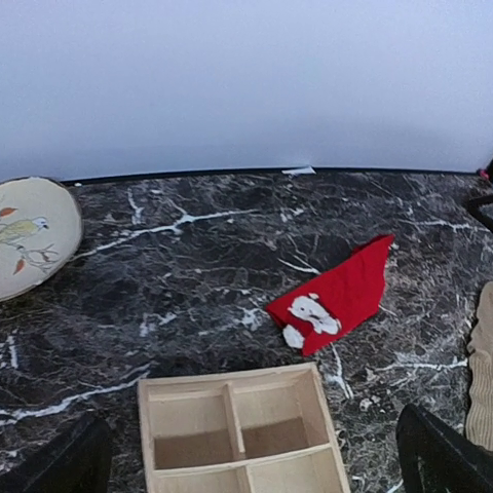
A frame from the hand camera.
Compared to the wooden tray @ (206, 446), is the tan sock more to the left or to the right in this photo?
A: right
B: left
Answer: A
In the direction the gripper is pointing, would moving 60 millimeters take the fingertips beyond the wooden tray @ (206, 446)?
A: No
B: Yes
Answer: A
